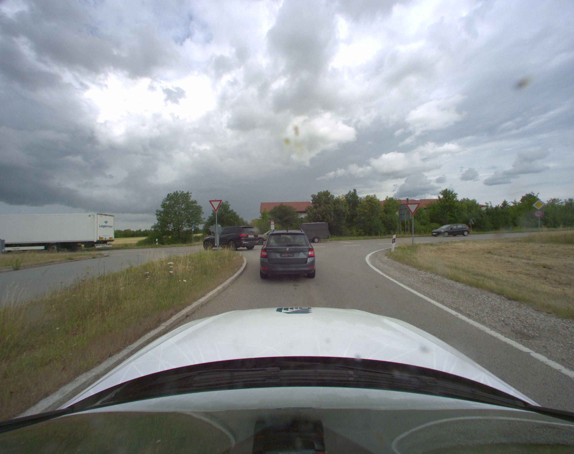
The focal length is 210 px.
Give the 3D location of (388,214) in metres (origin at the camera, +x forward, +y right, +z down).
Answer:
(38.94, 17.73, -1.93)

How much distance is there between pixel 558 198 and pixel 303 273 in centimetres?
7553

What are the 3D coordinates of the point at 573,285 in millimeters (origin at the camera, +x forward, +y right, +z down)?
(5208, 6853, 1422)

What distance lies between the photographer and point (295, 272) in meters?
5.71

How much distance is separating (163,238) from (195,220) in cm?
548

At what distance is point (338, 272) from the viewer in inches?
281

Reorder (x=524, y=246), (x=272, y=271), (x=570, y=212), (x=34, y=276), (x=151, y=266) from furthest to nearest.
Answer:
1. (x=570, y=212)
2. (x=524, y=246)
3. (x=34, y=276)
4. (x=151, y=266)
5. (x=272, y=271)

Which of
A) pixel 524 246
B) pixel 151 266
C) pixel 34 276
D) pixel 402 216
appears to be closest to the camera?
pixel 151 266

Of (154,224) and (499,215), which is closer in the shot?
(154,224)

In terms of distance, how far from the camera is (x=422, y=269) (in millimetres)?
7216

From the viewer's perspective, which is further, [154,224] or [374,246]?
[154,224]

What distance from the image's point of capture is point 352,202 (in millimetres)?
44133

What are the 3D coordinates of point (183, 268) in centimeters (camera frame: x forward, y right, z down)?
(695, -347, 137)

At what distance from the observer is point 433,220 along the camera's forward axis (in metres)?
43.8

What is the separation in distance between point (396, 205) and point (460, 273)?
40593 mm

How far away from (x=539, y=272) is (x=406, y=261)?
11.6 feet

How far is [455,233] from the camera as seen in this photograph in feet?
86.9

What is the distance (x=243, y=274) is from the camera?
23.3ft

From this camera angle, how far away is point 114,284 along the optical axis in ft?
18.1

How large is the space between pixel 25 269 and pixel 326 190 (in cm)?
3475

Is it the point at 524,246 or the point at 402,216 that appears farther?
the point at 402,216

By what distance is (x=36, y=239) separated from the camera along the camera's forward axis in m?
21.3

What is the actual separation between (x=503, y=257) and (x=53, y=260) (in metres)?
21.6
